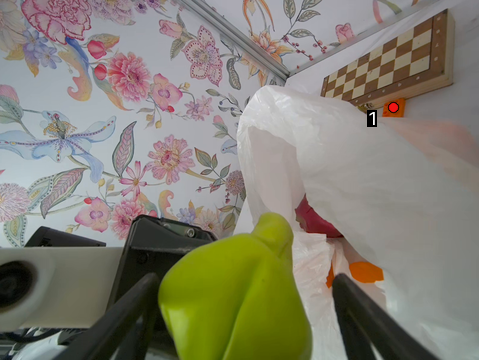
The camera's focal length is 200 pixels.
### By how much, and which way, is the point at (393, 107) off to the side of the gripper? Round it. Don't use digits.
Right by twenty-eight centimetres

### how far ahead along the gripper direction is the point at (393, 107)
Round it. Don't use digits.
Thirty-one centimetres

